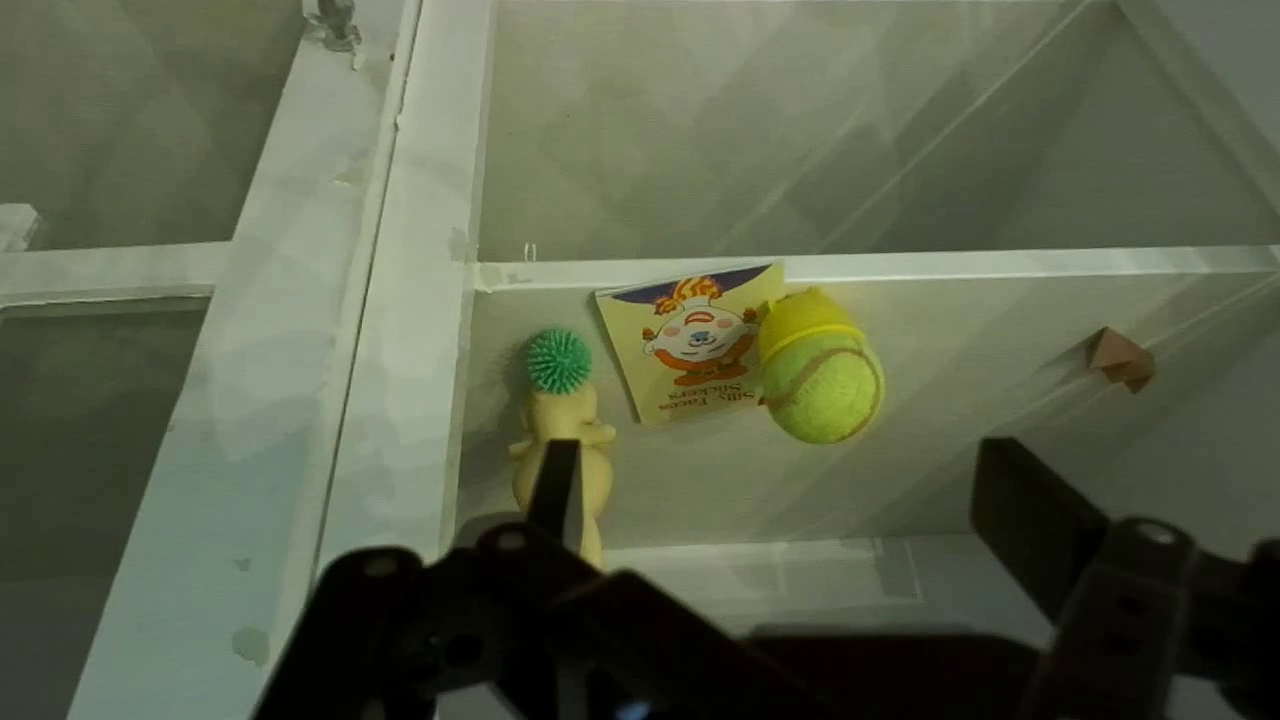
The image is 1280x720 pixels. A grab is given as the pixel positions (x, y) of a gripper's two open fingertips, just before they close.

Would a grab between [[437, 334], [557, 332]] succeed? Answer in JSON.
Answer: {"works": false, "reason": "finger_hits_object"}

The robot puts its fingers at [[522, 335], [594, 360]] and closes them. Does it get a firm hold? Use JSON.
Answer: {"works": true}

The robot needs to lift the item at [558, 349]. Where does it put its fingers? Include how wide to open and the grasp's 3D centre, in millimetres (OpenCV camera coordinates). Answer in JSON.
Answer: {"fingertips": [[507, 337], [608, 360]], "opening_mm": 62, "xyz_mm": [-49, -9, 424]}

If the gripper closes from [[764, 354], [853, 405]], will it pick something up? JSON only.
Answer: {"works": true}

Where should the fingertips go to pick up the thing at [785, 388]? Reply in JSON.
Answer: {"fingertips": [[743, 397], [901, 362]]}

